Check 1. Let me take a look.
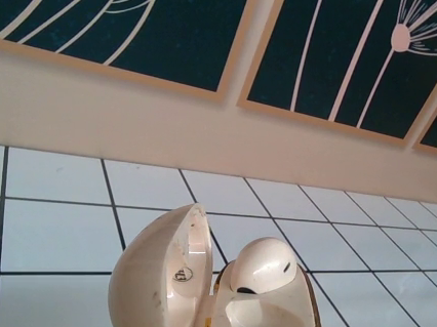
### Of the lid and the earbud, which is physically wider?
lid

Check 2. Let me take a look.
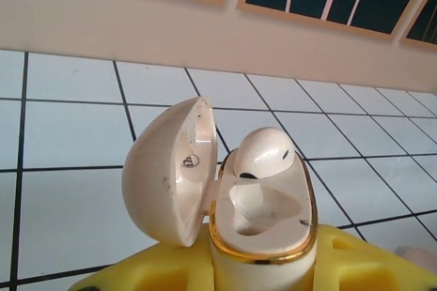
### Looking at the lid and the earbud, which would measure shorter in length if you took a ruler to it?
earbud

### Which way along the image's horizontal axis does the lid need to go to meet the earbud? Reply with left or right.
right

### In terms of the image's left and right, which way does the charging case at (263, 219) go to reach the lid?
left

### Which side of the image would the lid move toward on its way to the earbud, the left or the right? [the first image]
right

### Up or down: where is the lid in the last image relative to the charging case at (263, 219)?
up

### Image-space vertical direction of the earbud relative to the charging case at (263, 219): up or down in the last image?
up

